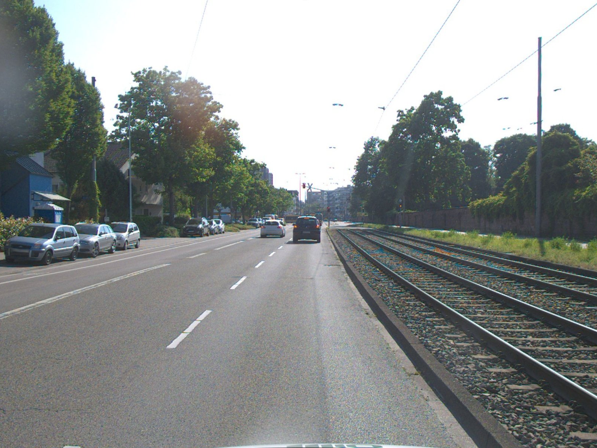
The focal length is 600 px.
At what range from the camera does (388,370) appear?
625 centimetres

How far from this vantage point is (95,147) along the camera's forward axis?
1560 inches

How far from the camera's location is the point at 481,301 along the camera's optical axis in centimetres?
1175

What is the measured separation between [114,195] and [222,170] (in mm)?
18929

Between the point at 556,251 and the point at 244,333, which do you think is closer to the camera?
the point at 244,333

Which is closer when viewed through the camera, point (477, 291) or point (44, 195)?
point (477, 291)

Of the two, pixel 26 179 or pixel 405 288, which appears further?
pixel 26 179

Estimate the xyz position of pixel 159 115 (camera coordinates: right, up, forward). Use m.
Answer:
(-12.82, 9.57, 55.64)

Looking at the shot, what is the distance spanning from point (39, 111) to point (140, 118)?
25.8 metres

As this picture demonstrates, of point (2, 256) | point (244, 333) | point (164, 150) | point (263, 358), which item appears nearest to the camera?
point (263, 358)

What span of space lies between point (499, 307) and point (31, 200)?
3018 cm

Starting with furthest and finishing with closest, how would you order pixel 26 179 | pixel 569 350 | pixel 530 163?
pixel 530 163
pixel 26 179
pixel 569 350

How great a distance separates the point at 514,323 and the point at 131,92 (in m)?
50.5

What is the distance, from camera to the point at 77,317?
940cm

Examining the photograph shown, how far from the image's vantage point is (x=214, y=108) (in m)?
57.1

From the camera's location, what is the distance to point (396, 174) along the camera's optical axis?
76293 mm

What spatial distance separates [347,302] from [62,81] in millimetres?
24363

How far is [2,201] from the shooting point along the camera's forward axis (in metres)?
34.3

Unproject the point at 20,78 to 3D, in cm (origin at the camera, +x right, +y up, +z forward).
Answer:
(-1272, 633, 2765)

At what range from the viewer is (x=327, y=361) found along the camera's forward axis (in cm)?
668

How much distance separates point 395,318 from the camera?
896 centimetres

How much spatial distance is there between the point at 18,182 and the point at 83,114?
264 inches

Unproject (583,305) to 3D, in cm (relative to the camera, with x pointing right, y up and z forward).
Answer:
(507, -139, 1071)
